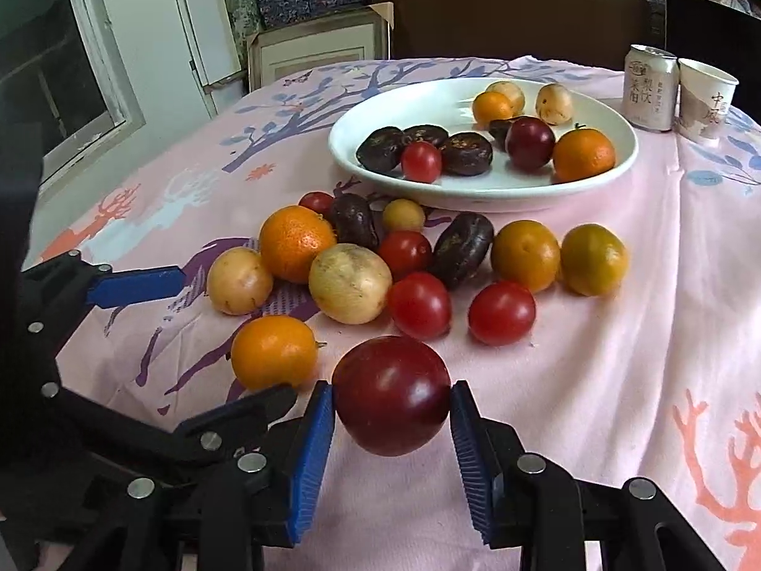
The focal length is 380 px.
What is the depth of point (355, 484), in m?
0.14
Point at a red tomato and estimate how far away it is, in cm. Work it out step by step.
Position in the image: (502, 310)
Endpoints: (468, 313), (535, 313)
Apparent size = 535 - 468 = 67 px
Actual size ~ 3.1 cm
Distance = focal length * actual size / apparent size = 380 * 3.1 / 67 = 17.6 cm
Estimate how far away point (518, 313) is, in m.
0.16
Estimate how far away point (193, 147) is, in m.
0.46
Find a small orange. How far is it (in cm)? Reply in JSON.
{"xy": [581, 153], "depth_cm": 21.5}
